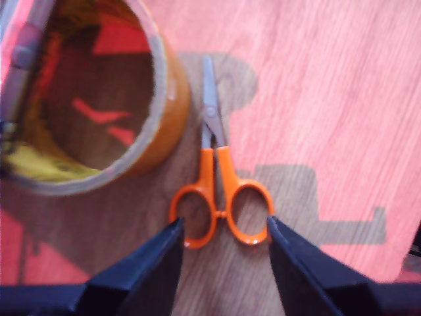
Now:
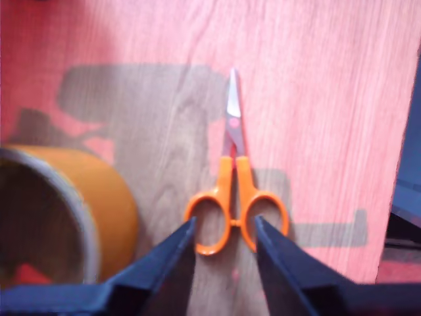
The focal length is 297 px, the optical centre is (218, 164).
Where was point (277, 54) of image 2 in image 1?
out of view
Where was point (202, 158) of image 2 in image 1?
[268, 50]
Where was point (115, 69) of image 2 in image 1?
out of view
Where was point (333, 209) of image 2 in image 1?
[395, 127]
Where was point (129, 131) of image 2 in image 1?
[195, 10]
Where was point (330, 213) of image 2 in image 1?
[392, 131]
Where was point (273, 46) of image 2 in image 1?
out of view
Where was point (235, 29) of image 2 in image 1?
out of view
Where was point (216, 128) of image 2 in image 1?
[289, 19]
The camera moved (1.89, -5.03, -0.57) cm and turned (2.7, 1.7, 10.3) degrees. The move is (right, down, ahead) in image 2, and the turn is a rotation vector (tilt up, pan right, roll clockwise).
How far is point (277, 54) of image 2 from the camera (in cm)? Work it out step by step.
Same point in image 1: out of view, so can't triangulate
Depth ≈ 15.6 cm
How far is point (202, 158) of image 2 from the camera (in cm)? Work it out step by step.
Same point in image 1: (268, 50)
Lens distortion: small
With the camera's turn undone = (268, 50) rotated by (-2.7, -1.7, -10.3) degrees = (239, 60)
Parallax in y = 60 − 158 = -98 px
Pixels from centre = 60 − 164 = -104 px
Depth = (focal length × move down − pixels from centre × move ahead) / parallax = (297 × (-5.03) − (-104) × (-0.57)) / (-98) = (-1493.91 − 59.28) / (-98) = -1553.19 / (-98) = 15.8 cm
